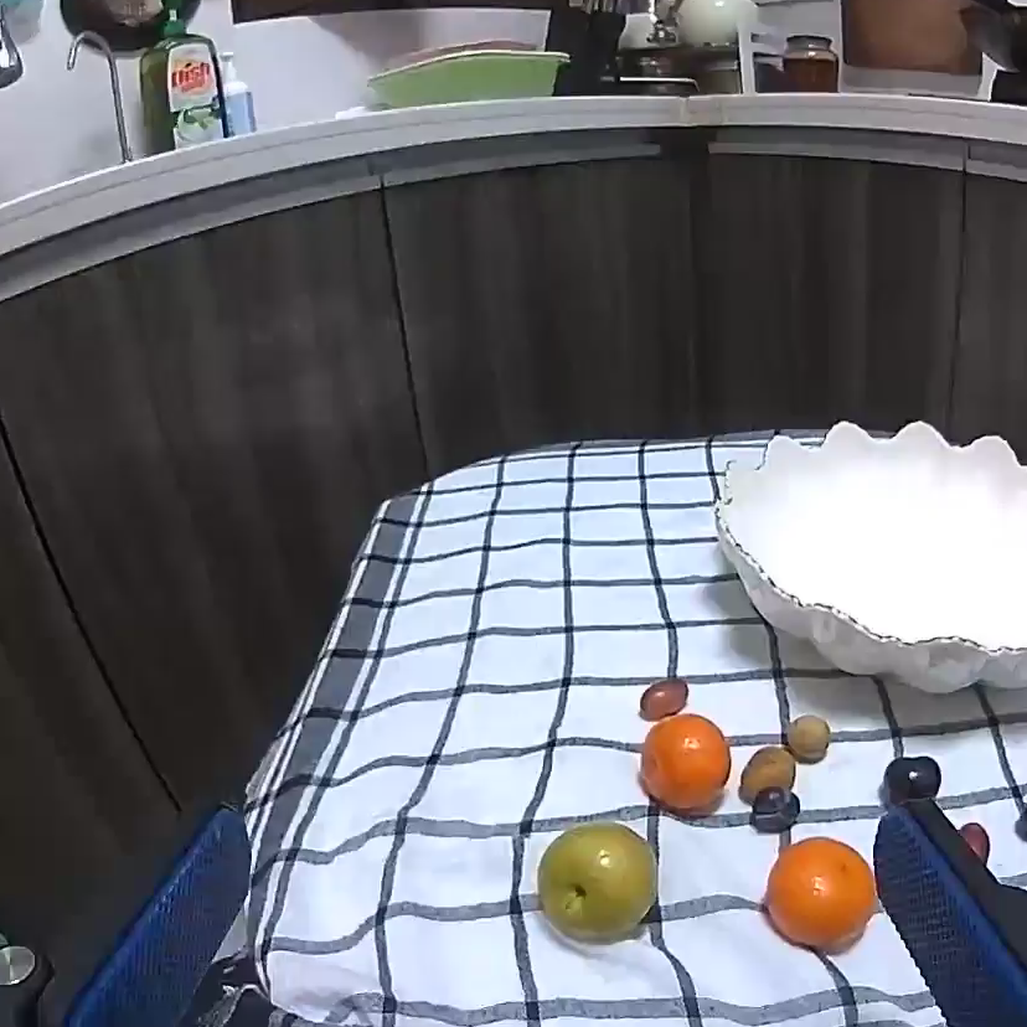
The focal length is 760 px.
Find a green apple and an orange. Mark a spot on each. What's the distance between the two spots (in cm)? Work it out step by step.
Green apple: at (594, 878), depth ≈ 27.4 cm
Orange: at (821, 894), depth ≈ 26.1 cm
Gap across the image ≈ 8.6 cm
Depth gap = 27.4 - 26.1 = 1.3 cm
Total distance = √(gap across the image² + depth gap²) = √(8.6² + 1.3²) = 8.7 cm
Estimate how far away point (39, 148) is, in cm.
75.3
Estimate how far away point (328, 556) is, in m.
0.759
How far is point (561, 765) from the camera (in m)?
0.375
